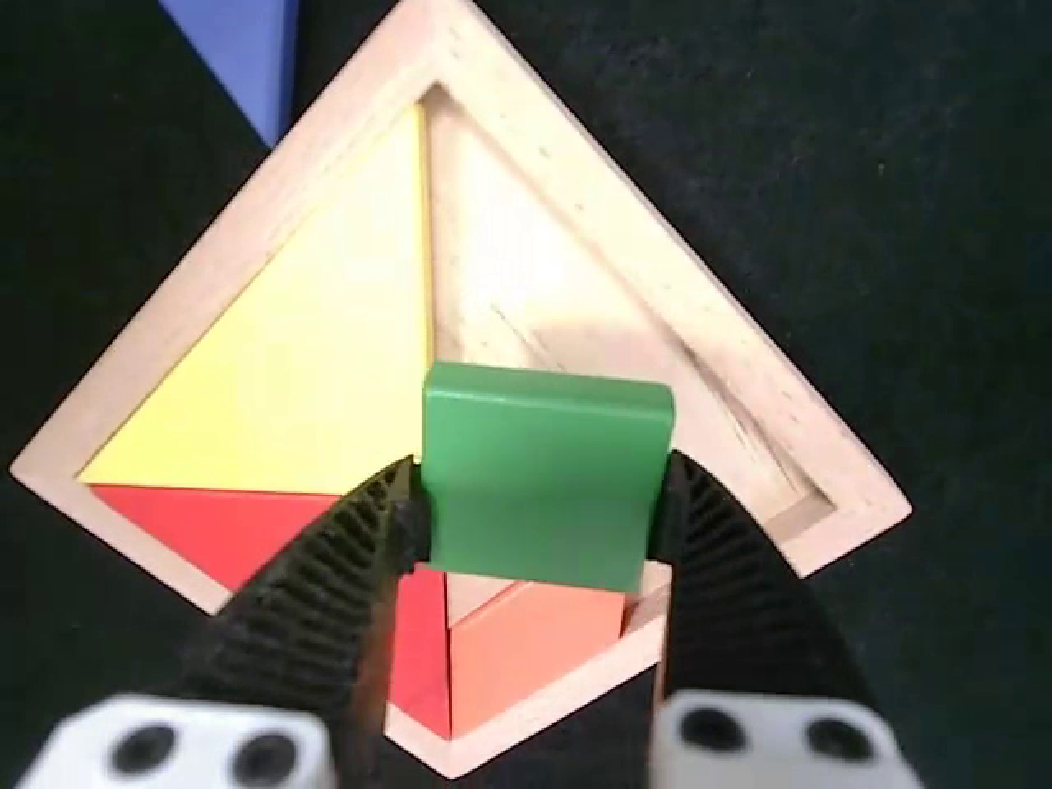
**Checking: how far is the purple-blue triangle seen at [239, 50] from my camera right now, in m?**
The z-distance from the camera to the purple-blue triangle seen at [239, 50] is 0.114 metres.

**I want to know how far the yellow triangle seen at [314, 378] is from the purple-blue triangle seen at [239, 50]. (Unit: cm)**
A string stretched from the yellow triangle seen at [314, 378] to the purple-blue triangle seen at [239, 50] would measure 5.5 centimetres.

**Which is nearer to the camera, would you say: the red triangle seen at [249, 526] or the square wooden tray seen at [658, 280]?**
Comparing how far the red triangle seen at [249, 526] and the square wooden tray seen at [658, 280] are from the camera, the nearer is the square wooden tray.

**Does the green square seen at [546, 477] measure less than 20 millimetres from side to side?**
No

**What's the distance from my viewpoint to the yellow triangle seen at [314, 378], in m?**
In camera coordinates, the yellow triangle seen at [314, 378] has a depth of 0.138 metres.

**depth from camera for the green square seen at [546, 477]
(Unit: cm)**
Along the camera's viewing axis, the green square seen at [546, 477] is 11.4 centimetres out.

